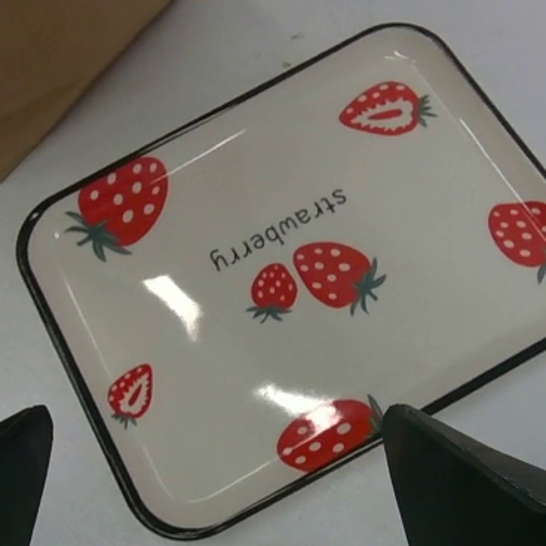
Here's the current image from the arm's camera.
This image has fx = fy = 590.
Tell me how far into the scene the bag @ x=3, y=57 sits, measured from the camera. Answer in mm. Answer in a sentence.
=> The camera sees the bag @ x=3, y=57 at a depth of 361 millimeters.
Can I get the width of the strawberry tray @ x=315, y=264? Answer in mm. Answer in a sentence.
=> From the image, the width of the strawberry tray @ x=315, y=264 is estimated at 253 millimeters.
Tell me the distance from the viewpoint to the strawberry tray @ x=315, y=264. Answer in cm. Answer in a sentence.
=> In this image, the depth of the strawberry tray @ x=315, y=264 is roughly 41.1 centimeters.
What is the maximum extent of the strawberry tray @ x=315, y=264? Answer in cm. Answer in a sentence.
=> Judging from the image, the strawberry tray @ x=315, y=264 is about 35.9 centimeters long.
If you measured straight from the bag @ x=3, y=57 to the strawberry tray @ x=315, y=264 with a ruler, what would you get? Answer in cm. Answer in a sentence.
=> In the real scene, the bag @ x=3, y=57 and the strawberry tray @ x=315, y=264 are separated by 24.2 centimeters, point to point.
